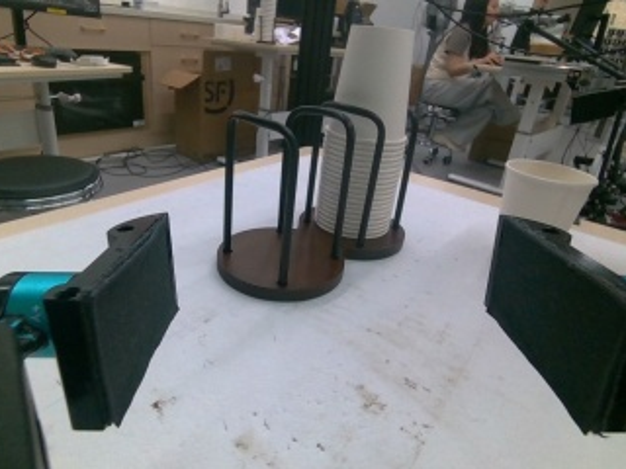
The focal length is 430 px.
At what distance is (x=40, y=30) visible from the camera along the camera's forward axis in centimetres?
211.5

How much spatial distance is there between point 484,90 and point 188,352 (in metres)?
3.333

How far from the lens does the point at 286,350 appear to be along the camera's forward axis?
0.270 metres

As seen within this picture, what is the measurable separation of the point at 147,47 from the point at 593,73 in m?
2.366

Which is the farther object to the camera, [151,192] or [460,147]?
[460,147]

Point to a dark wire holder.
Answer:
(280, 264)

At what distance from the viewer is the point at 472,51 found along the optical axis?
313.1 centimetres

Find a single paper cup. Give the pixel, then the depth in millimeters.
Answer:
(546,192), 385 millimeters

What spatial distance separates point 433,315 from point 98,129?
274.6 cm

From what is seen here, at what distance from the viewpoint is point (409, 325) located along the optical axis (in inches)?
12.22

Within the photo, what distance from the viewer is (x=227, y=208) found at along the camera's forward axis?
1.103 ft

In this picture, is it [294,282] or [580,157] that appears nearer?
[294,282]

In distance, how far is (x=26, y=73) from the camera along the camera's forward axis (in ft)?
3.932

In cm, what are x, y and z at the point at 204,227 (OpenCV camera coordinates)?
(-10.8, -0.7, 41.6)

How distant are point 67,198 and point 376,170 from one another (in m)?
0.944

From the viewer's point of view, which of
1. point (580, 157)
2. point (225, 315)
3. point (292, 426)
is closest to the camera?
point (292, 426)

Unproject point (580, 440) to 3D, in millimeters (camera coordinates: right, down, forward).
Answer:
(144, 112, 235)

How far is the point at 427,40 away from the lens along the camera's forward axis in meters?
3.318

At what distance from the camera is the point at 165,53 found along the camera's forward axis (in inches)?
106.44
